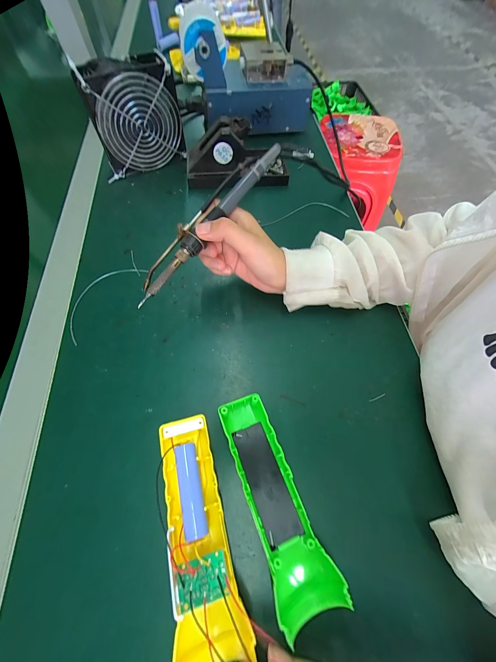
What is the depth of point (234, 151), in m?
0.352
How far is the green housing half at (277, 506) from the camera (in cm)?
21.3
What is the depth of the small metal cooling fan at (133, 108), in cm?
36.6
